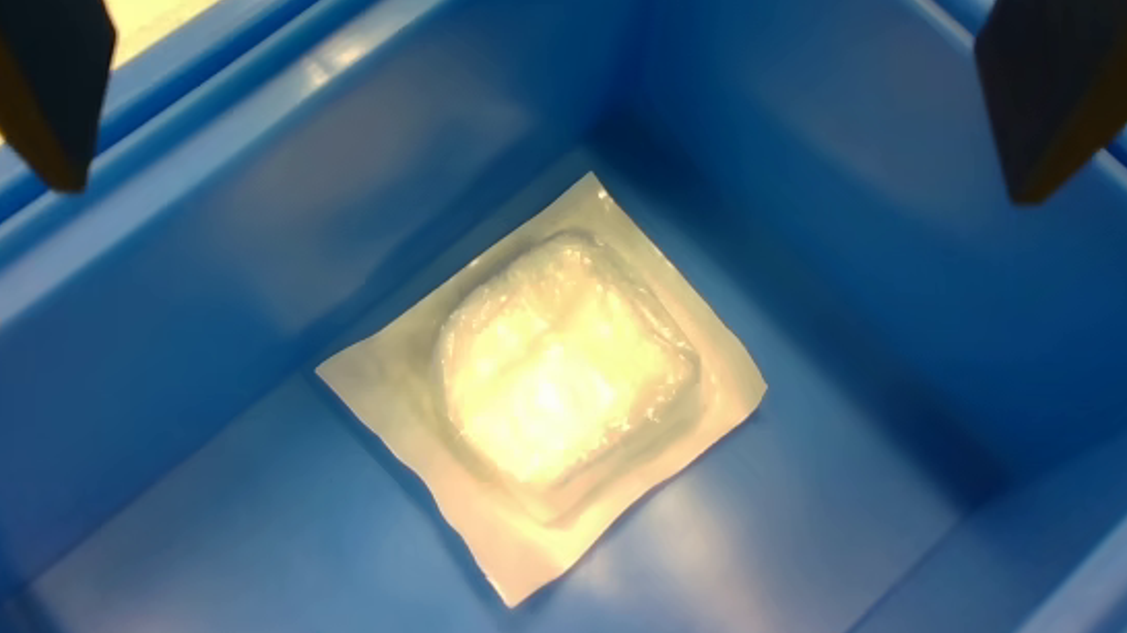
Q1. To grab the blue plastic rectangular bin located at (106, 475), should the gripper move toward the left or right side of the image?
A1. left

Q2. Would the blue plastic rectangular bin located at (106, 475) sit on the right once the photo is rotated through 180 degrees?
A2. yes

